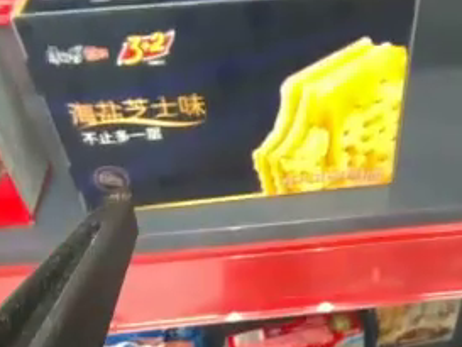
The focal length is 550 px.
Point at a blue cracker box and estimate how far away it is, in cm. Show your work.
Pixel: (231, 88)
Opposite edges: (46, 97), (406, 68)
Span in pixels = √((406 - 46)² + (97 - 68)²) = 361 px
True span ≈ 15.1 cm
Depth = focal length · true span / span in pixels = 550 · 15.1 / 361 = 23.0 cm
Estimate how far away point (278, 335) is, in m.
0.564
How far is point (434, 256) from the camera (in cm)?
27.0
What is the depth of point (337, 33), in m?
0.218
